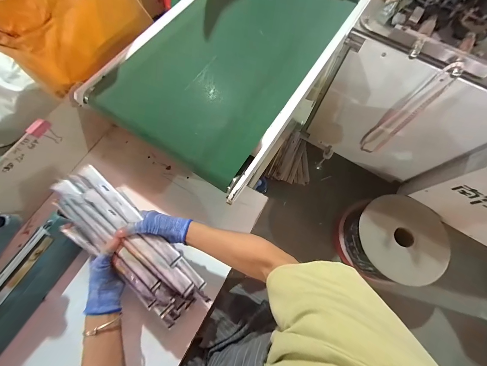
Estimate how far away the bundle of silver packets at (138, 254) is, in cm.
44.1
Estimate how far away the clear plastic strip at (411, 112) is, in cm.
65.1
